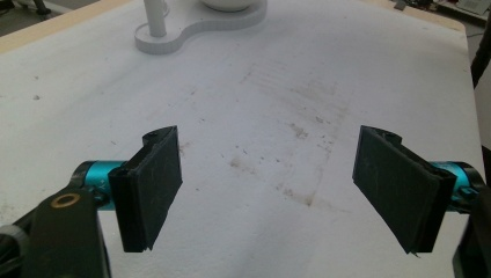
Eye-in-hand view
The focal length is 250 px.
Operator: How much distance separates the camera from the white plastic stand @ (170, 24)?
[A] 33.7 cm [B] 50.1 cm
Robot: A
